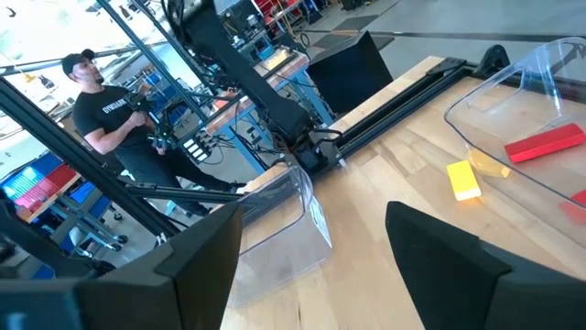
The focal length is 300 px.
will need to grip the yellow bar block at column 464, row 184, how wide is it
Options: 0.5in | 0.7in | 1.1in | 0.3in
1.1in
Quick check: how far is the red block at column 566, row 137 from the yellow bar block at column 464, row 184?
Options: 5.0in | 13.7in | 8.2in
5.0in
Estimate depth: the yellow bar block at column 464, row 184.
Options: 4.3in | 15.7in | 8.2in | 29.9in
15.7in
